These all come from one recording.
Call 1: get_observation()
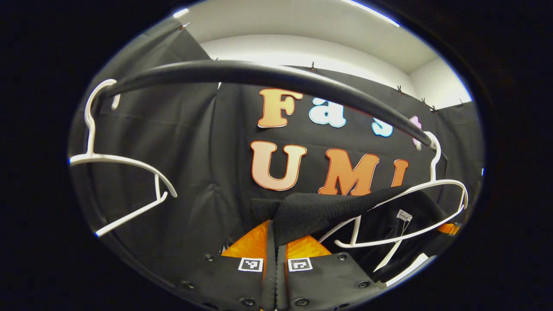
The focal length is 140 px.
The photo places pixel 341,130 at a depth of 28 inches.
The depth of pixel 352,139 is 28 inches.
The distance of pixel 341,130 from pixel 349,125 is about 3 inches.
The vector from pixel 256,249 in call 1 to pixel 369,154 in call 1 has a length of 33 inches.
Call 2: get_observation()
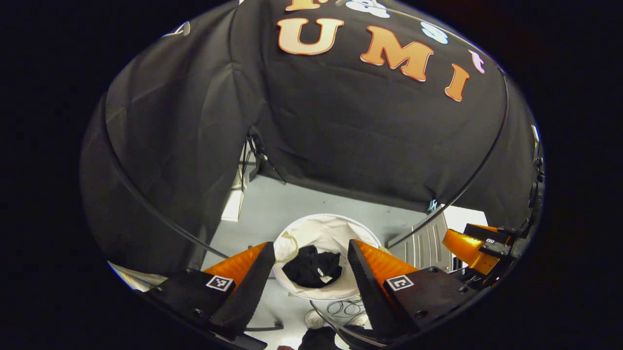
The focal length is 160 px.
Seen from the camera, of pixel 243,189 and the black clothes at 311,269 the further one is pixel 243,189.
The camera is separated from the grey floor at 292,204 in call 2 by 44 inches.
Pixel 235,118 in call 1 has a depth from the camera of 32 inches.
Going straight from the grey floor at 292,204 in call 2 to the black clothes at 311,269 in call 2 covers 22 inches.
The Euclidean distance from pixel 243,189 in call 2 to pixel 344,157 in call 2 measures 31 inches.
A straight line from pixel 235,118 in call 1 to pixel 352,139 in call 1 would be 28 inches long.
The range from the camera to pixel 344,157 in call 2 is 41 inches.
